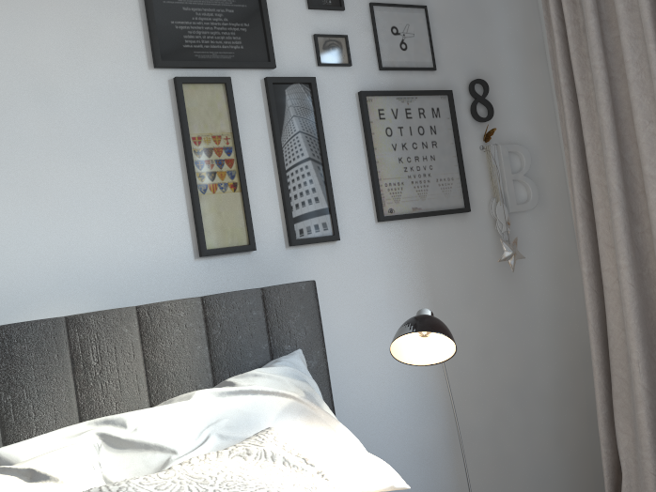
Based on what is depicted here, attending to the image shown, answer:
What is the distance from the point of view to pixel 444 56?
2815 millimetres

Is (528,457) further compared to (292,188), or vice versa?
(528,457)

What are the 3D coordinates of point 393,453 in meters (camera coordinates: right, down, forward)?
(0.20, 0.64, 2.54)

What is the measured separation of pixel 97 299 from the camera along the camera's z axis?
7.12 feet

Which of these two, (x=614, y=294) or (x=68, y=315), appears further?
(x=614, y=294)

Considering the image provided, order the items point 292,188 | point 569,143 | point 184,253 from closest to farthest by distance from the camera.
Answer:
point 184,253
point 292,188
point 569,143

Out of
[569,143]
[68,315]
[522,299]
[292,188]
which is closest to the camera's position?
[68,315]

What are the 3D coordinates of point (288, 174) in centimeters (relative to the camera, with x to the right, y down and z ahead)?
(-11, -21, 247)

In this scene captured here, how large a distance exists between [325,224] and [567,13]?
1.03 m

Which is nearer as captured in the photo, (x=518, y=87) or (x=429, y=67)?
(x=429, y=67)

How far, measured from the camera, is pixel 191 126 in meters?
2.34

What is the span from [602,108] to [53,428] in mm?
1761

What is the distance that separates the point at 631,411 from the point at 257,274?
120cm

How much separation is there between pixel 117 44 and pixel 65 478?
119 centimetres

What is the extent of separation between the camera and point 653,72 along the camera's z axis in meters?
2.34

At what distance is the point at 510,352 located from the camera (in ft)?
9.21

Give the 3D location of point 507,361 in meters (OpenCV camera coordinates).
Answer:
(0.61, 0.39, 2.80)

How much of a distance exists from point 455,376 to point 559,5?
124cm

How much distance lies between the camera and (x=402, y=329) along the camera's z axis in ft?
6.26

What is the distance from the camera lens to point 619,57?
2528 mm

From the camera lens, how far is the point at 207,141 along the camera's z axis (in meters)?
2.36

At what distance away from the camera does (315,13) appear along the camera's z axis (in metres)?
2.59

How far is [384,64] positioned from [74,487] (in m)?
1.65
